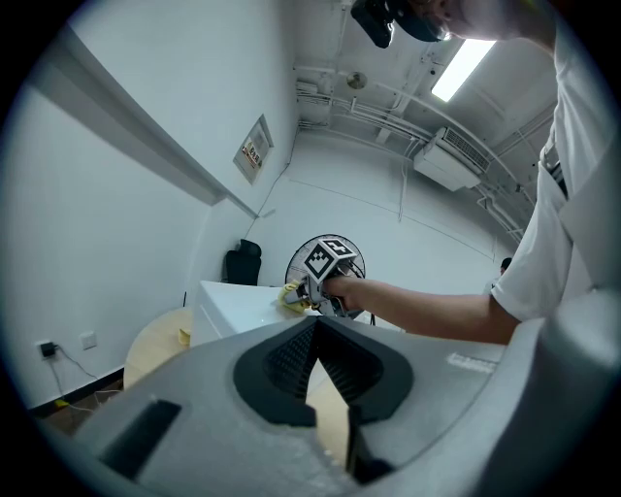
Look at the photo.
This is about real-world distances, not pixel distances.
the point at [320, 135] / the point at [270, 163] distance	1.07 meters.
camera distance difference the point at [286, 197] vs the point at [191, 264]	0.86 meters.
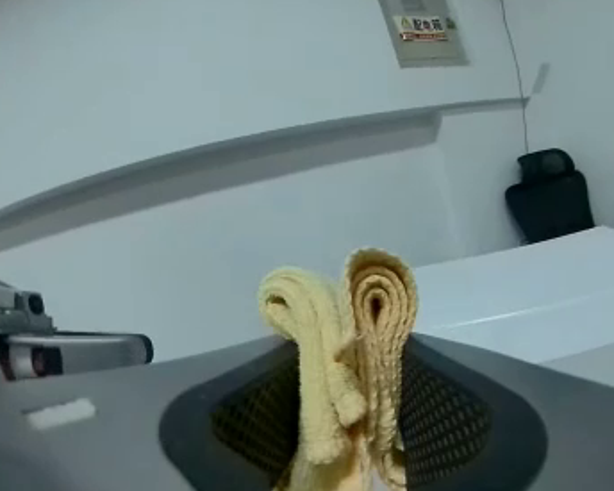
the point at [343, 384] / the point at [200, 345] distance	1.29 meters.
camera distance difference the point at [236, 329] vs the point at [357, 86]	0.22 meters.
